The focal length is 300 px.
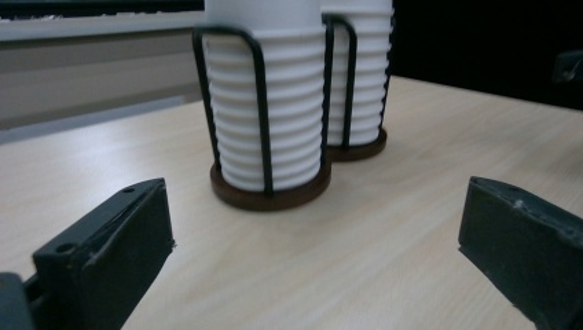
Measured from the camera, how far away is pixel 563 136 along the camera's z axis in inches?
12.88

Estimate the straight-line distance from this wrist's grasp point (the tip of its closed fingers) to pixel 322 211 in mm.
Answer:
116

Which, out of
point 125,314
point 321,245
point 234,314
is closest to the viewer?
point 125,314

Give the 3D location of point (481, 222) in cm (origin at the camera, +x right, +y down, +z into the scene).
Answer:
(5.1, 1.5, 8.0)

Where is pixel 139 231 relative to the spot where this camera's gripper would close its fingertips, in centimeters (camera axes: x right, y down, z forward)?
(-4.7, 0.9, -3.9)

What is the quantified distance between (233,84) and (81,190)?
0.173m

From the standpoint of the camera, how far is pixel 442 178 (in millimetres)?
261

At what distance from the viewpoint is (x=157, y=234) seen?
8.2cm

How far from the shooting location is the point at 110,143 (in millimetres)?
338

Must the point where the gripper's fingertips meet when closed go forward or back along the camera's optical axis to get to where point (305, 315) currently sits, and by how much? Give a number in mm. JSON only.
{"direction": "forward", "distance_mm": 37}

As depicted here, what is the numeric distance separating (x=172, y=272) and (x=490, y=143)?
1.075 ft

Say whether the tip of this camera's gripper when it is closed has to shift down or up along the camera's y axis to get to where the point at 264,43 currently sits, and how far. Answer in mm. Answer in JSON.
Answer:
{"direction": "up", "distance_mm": 79}

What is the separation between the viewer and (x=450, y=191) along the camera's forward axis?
243mm

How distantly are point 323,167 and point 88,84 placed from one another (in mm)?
1549

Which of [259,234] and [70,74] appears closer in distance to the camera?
[259,234]

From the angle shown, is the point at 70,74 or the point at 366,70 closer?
the point at 366,70

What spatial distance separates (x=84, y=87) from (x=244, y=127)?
5.074 feet

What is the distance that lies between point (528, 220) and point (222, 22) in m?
0.177

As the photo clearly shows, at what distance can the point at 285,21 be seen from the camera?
176mm

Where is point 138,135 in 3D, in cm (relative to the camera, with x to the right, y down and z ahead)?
(-18.5, -3.6, 35.8)

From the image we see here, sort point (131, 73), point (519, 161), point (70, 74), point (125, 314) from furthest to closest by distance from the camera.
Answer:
1. point (131, 73)
2. point (70, 74)
3. point (519, 161)
4. point (125, 314)

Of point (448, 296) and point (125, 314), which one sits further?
point (448, 296)

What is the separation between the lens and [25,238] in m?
0.204

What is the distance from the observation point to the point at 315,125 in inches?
8.84

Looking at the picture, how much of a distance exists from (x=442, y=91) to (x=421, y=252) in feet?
1.293

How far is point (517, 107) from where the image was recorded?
41.3 cm

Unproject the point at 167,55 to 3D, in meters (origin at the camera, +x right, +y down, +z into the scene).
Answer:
(-0.660, -0.581, 1.572)
